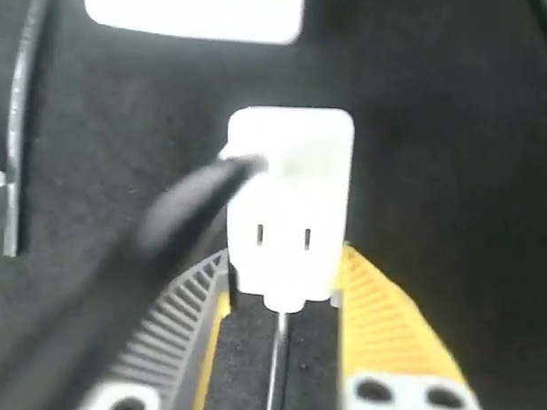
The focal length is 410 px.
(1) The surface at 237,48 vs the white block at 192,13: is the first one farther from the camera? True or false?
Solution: true
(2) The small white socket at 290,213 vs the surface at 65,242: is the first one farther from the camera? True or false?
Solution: false
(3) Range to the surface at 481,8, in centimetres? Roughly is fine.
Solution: 11 centimetres
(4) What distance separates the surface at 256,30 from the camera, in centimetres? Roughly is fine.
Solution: 9 centimetres
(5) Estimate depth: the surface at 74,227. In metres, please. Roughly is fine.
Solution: 0.13 metres
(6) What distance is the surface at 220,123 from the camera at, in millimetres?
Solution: 115 millimetres
